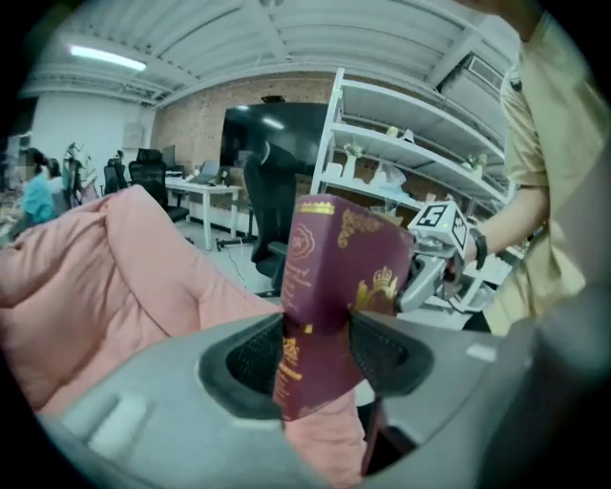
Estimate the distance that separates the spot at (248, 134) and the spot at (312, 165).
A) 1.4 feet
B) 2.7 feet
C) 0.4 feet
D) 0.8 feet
B)
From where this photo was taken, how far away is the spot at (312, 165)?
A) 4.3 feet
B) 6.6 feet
A)
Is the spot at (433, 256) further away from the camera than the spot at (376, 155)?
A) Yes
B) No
B)
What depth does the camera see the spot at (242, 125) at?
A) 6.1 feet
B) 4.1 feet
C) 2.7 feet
B)
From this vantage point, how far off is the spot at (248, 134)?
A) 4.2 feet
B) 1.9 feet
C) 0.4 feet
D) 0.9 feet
A)
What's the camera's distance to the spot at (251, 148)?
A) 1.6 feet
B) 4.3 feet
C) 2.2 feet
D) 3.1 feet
B)
